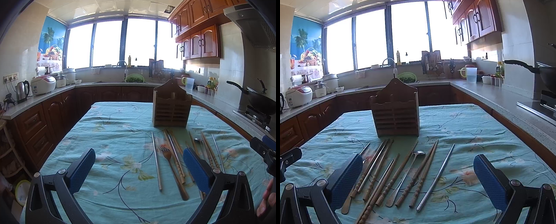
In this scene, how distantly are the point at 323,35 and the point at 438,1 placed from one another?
208.2cm

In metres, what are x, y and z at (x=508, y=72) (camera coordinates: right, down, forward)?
(0.617, -0.276, 0.739)

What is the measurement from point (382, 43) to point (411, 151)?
6.427 ft

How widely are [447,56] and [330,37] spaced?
6.733ft

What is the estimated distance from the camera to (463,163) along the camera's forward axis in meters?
0.26

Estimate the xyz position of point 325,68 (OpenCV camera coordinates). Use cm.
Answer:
(-163.1, -79.0, 186.3)

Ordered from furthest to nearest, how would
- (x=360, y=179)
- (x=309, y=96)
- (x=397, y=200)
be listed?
(x=309, y=96), (x=360, y=179), (x=397, y=200)

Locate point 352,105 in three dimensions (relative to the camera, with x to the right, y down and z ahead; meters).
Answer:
(-0.767, -0.075, 1.438)

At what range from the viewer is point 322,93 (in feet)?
4.40

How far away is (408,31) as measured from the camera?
1.76m

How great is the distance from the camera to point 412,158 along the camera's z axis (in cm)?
29.6

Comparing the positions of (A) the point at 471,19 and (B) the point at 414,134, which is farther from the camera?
(A) the point at 471,19

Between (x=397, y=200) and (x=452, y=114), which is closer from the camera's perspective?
(x=397, y=200)

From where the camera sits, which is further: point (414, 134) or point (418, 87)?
point (418, 87)

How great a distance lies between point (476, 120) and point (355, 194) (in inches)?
17.55

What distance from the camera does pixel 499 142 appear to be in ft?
0.98

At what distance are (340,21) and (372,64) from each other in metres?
1.09

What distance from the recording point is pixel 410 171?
255mm

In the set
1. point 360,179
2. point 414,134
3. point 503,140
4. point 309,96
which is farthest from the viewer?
point 309,96

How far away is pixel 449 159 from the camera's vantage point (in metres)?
0.28

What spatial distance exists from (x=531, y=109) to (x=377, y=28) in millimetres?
2173

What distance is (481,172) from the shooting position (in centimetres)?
8.8

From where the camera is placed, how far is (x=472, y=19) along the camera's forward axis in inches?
39.37
